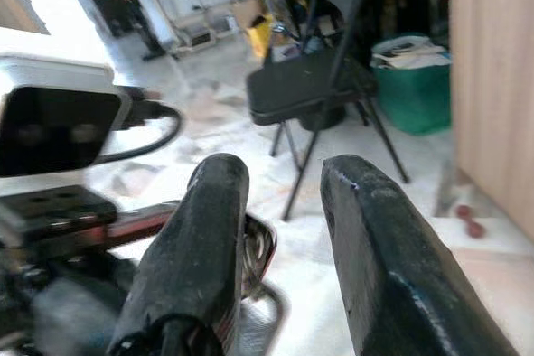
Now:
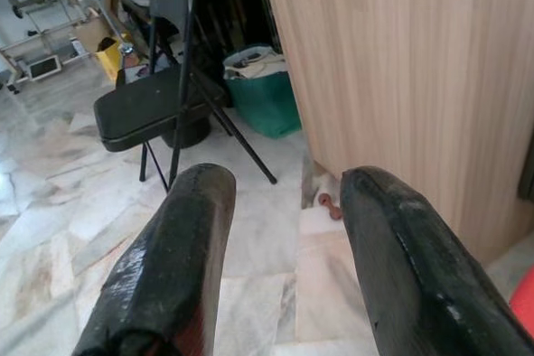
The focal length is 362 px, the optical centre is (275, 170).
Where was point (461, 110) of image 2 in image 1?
out of view
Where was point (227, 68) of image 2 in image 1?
[375, 55]
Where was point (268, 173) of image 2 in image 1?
[401, 171]
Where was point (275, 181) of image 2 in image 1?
[407, 180]
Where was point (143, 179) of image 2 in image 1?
[273, 154]
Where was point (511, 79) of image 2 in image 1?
out of view
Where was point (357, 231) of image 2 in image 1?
on the gripper
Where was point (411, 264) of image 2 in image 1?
on the gripper
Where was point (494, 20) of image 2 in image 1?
out of view
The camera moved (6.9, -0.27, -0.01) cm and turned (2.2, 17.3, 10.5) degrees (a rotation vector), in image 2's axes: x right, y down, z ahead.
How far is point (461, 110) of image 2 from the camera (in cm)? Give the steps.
In image 1: out of view, so can't triangulate
Depth ≈ 52.9 cm
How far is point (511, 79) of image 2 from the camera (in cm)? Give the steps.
In image 1: out of view, so can't triangulate
Depth ≈ 54.1 cm
